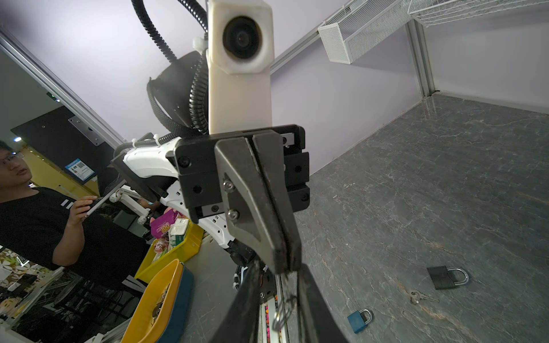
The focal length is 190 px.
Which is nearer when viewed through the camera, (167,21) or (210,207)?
(210,207)

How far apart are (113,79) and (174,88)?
0.612m

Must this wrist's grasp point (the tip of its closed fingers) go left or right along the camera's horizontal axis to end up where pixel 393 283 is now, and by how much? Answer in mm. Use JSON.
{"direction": "right", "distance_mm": 220}

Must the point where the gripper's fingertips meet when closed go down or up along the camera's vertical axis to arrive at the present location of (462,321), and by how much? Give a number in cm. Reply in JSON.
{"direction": "down", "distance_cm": 16.7}

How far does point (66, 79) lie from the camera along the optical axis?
1.907ft

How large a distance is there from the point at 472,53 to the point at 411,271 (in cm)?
58.4

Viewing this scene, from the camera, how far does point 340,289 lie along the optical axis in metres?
0.410

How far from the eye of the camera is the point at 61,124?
65.2 centimetres

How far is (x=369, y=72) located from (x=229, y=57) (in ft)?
2.355

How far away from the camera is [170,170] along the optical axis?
1.052 feet

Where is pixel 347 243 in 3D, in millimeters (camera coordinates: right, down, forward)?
(172, 181, 475)

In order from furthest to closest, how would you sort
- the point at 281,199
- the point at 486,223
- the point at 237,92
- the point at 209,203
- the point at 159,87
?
1. the point at 486,223
2. the point at 159,87
3. the point at 209,203
4. the point at 237,92
5. the point at 281,199

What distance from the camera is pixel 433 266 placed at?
349 mm

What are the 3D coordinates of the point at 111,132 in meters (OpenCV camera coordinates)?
(-0.561, -0.103, 0.649)

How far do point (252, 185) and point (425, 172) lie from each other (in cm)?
54.9

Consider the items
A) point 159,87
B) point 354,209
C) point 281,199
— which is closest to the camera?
point 281,199

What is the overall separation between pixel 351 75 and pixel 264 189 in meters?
0.708

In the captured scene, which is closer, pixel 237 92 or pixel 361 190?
pixel 237 92

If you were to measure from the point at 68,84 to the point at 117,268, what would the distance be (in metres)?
0.832

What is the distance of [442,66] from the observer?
638 millimetres

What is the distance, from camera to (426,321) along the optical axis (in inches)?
12.04

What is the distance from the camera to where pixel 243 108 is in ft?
0.434

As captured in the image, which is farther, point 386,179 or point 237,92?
point 386,179

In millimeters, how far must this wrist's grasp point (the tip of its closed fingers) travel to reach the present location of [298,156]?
92

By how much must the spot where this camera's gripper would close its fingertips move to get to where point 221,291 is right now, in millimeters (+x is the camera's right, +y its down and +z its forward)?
(-173, 317, 502)

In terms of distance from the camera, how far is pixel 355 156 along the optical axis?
2.246 ft

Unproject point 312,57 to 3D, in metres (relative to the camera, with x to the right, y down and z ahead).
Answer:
(0.115, -0.335, 0.638)
